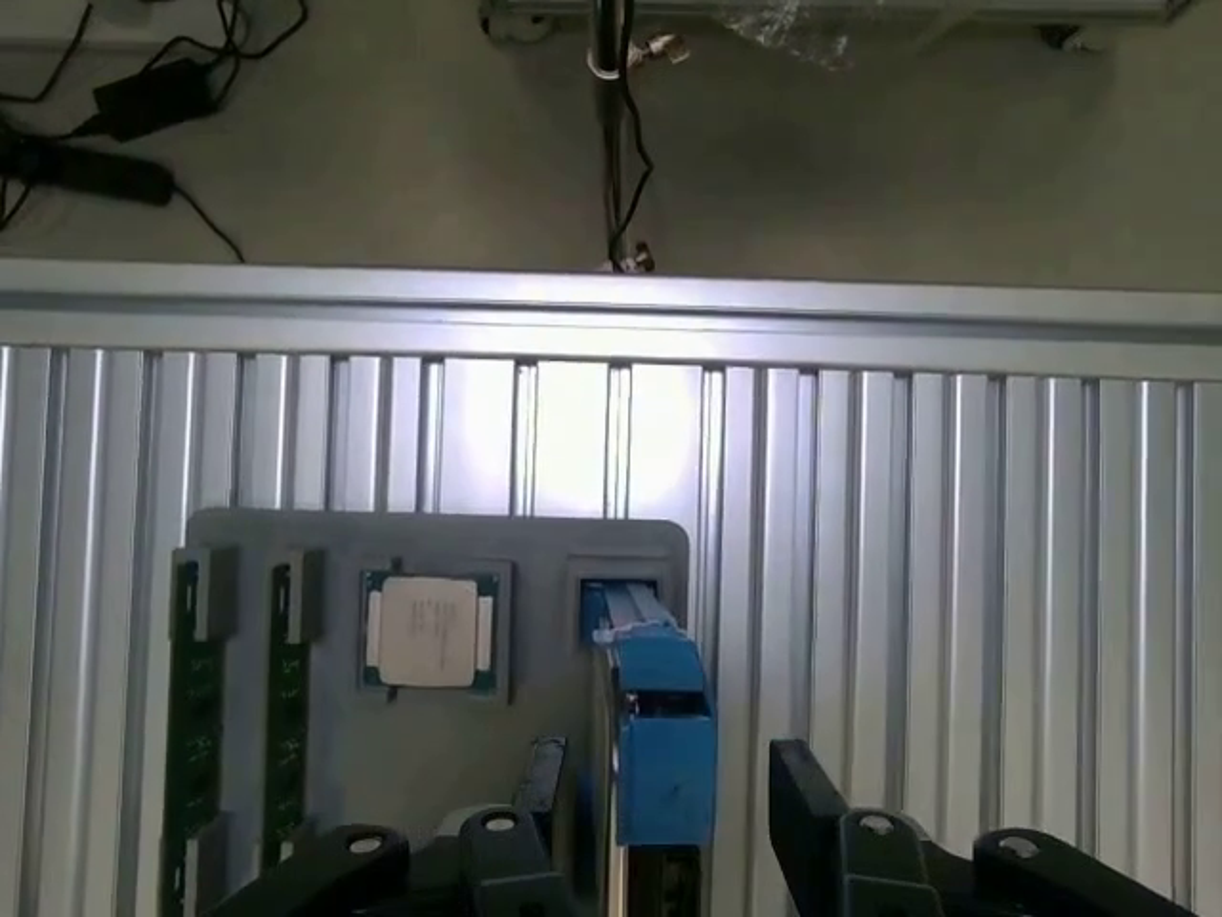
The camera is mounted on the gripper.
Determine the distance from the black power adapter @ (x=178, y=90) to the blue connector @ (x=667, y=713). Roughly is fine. About 135 cm.
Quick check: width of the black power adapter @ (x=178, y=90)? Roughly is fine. About 9 cm.
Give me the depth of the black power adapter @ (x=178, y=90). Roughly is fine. About 114 cm.
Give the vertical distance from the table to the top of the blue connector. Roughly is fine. About 16 cm.
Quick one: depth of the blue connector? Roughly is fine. About 15 cm.
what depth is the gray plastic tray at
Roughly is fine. About 30 cm.
